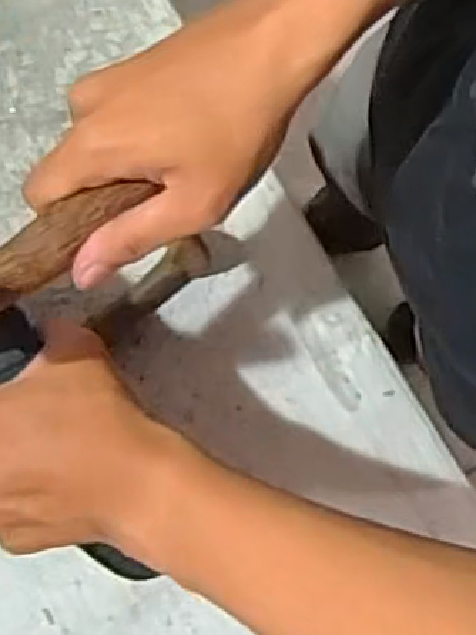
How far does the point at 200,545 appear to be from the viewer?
1.311ft

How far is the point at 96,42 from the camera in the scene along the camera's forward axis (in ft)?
2.166

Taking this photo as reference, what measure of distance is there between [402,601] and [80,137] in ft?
0.709

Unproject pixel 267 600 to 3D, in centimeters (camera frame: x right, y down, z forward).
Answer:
(1.2, 11.1, 37.6)

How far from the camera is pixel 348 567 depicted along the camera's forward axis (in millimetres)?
361

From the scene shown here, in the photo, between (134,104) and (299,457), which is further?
(299,457)

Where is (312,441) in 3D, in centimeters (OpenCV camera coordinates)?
(5.2, 8.3, 62.9)

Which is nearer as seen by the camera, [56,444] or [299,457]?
[56,444]

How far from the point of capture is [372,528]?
1.253ft

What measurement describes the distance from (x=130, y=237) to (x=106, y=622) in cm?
34.4

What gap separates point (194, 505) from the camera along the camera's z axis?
1.325 ft

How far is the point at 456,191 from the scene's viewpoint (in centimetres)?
46.0

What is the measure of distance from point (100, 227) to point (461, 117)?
19.9 cm

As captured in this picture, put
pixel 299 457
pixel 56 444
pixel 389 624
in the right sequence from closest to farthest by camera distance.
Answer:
pixel 389 624 < pixel 56 444 < pixel 299 457

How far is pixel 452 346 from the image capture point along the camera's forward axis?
51.1cm

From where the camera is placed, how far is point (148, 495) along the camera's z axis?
1.377 feet

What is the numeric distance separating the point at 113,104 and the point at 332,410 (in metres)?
0.325

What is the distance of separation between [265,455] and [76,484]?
21.6cm

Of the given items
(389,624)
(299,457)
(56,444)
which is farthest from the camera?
(299,457)

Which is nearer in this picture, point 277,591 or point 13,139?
point 277,591

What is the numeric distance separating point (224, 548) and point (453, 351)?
0.193m

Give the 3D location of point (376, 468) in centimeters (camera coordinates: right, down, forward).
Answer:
(9.5, 10.1, 62.6)

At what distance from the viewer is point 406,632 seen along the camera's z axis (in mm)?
338
